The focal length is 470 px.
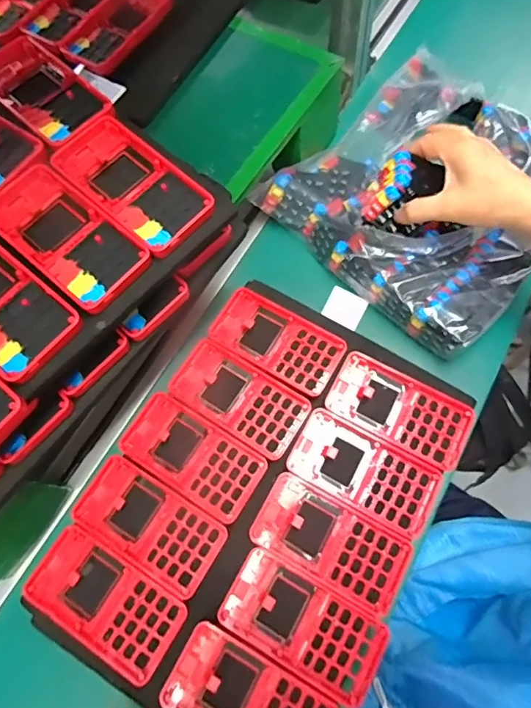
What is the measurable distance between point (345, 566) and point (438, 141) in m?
0.375

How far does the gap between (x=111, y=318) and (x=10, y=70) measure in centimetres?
25.1

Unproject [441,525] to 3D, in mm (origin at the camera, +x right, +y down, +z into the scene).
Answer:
(205, 199, 550)

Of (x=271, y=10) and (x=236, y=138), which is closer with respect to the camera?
(x=236, y=138)

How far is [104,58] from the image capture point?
19.22 inches

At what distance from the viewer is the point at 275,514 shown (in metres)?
0.400

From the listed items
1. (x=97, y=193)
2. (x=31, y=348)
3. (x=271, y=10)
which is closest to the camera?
(x=31, y=348)

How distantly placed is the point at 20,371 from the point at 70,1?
0.463m

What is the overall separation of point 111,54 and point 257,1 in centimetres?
34.8

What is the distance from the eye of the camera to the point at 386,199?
45.0 centimetres

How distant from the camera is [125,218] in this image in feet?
1.154

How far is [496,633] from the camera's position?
37.7 centimetres

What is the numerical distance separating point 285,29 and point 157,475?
0.670 meters

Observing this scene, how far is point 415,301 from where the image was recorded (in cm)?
45.3

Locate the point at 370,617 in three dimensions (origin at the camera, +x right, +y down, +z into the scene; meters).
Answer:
(0.082, 0.204, 0.372)

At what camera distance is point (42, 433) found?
1.162 ft

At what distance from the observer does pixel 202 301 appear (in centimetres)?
52.1

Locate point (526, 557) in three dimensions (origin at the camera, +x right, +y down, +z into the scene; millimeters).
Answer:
(261, 202, 471)

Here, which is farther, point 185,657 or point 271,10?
point 271,10

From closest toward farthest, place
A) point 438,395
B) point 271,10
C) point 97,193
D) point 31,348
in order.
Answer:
point 31,348 < point 97,193 < point 438,395 < point 271,10

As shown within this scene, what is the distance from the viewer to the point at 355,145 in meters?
0.576

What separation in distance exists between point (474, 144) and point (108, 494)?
43.7cm

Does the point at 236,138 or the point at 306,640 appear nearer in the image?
the point at 306,640
